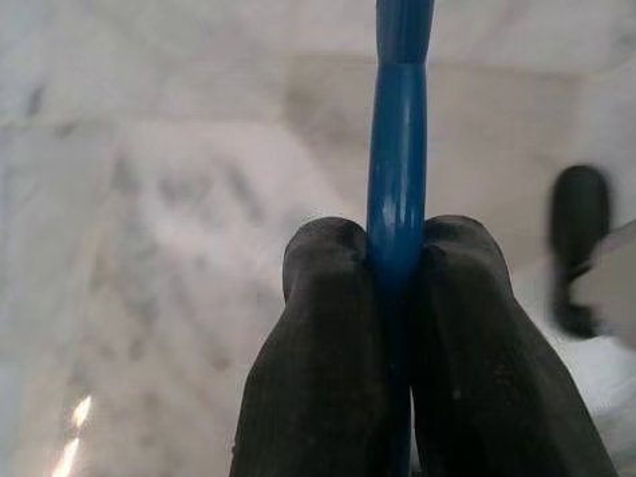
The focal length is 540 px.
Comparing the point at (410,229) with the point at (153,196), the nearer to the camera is the point at (410,229).
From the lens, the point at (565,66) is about 60.1 cm away.
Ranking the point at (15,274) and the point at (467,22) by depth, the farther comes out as the point at (15,274).
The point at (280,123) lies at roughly 66.9 cm from the camera.
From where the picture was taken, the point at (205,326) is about 71.9 cm away.
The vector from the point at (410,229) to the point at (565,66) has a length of 61.9 cm.
